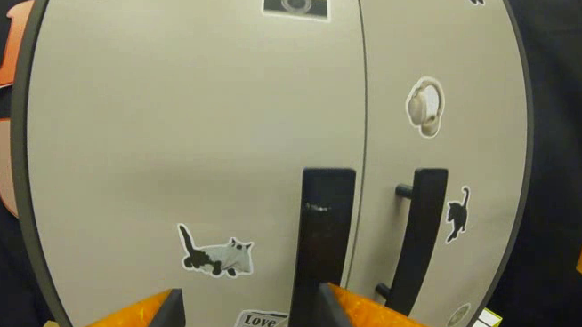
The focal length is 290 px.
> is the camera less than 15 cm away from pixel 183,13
No
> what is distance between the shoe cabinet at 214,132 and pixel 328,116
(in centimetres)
I'd say 10.3 cm.
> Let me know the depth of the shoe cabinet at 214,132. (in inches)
It's 9.2 in away.
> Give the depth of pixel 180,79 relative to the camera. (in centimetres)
22.0 cm or so.
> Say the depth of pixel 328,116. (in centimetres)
25.5 cm.
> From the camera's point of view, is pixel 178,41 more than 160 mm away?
Yes
